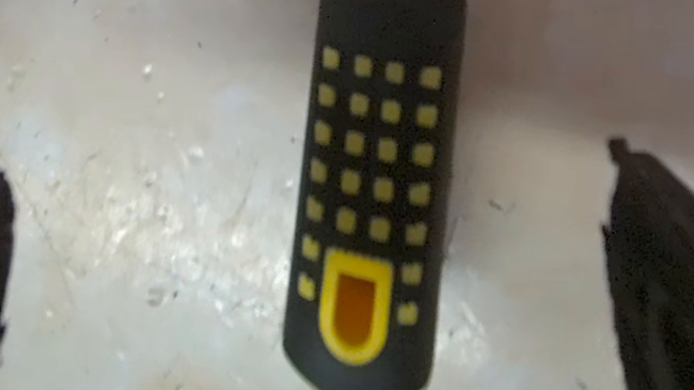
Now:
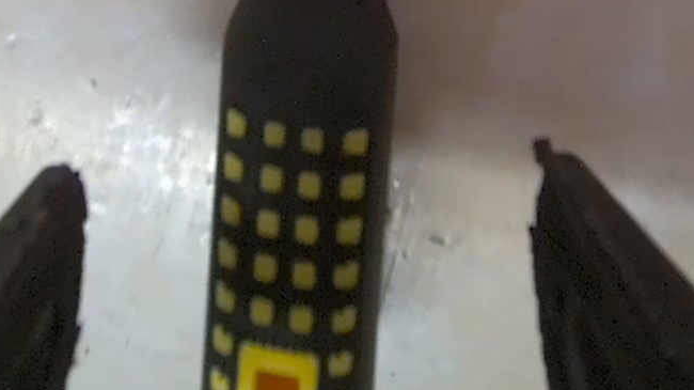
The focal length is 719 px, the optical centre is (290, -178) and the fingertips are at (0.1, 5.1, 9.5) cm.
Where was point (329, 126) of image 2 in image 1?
[409, 61]
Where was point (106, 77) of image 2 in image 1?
[210, 40]
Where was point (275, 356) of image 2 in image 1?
[356, 261]
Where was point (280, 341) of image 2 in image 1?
[361, 247]
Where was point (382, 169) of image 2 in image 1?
[452, 108]
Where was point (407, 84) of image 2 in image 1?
[473, 57]
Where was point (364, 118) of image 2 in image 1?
[439, 58]
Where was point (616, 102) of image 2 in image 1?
[659, 81]
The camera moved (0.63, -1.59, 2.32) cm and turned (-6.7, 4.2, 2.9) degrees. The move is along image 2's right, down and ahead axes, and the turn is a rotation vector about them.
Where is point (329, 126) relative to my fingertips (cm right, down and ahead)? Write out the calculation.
In image 1: (409, 61)
Lens distortion: small
Corrected for the turn = (409, 61) rotated by (6.7, -4.2, -2.9) degrees = (362, -36)
Shift in y = -36 − 126 = -162 px
Pixels from centre = -36 − (-178) = 142 px
Depth = (focal length × move down − pixels from centre × move ahead) / shift = (719 × (-1.59) − 142 × 2.32) / (-162) = (-1143.21 − 329.44) / (-162) = -1472.65 / (-162) = 9.1 cm
Right of the camera ≈ 0.5 cm
Down from the camera ≈ 3.6 cm
From the fingertips = (right, down, depth) − fingertips = (0.5, 3.6, 9.1) − (0.1, 5.1, 9.5) = (0.4, -1.5, -0.4) cm
Between the fingers? maybe
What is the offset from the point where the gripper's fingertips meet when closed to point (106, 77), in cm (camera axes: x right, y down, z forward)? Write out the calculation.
In image 1: (210, 40)
Lens distortion: small
Corrected for the turn = (210, 40) rotated by (6.7, -4.2, -2.9) degrees = (168, -42)
Shift in y = -42 − 77 = -119 px
Pixels from centre = -42 − (-178) = 136 px
Depth = (focal length × move down − pixels from centre × move ahead) / shift = (719 × (-1.59) − 136 × 2.32) / (-119) = (-1143.21 − 315.52) / (-119) = -1458.73 / (-119) = 12.3 cm
Right of the camera ≈ -3.2 cm
Down from the camera ≈ 4.1 cm
From the fingertips = (right, down, depth) − fingertips = (-3.2, 4.1, 12.3) − (0.1, 5.1, 9.5) = (-3.3, -1.0, 2.8) cm
Between the fingers? no
